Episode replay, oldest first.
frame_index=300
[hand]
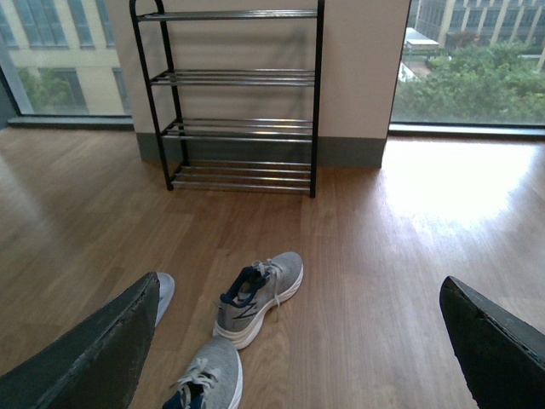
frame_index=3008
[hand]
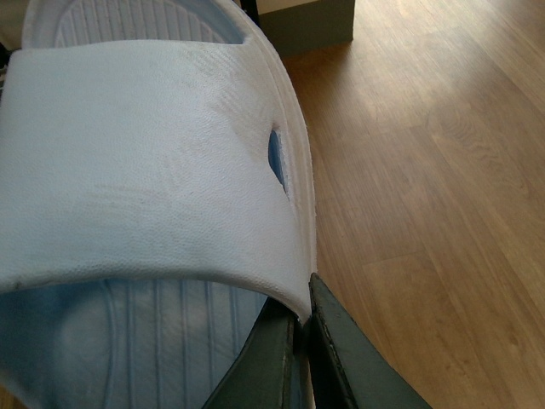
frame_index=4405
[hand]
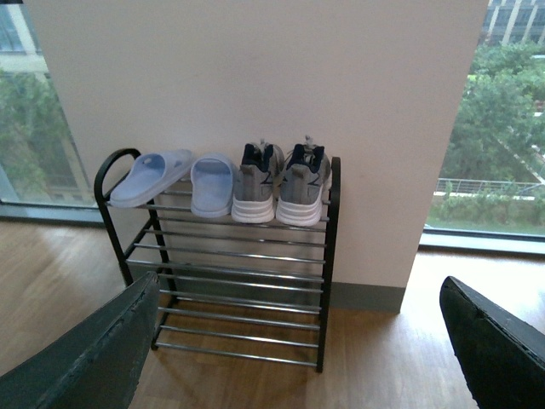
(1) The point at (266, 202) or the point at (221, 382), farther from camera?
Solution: point at (221, 382)
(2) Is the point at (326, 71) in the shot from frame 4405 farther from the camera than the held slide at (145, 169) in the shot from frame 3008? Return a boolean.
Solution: True
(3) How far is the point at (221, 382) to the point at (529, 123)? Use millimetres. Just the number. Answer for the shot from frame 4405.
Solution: 1111
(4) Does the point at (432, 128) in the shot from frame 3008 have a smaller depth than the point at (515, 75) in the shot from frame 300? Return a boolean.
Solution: True
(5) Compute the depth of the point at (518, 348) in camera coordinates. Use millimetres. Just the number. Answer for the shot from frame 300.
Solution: 71
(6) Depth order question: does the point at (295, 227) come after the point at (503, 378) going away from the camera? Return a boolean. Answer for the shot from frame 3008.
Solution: False
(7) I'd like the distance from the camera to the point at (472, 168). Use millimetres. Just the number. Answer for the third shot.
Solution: 1069
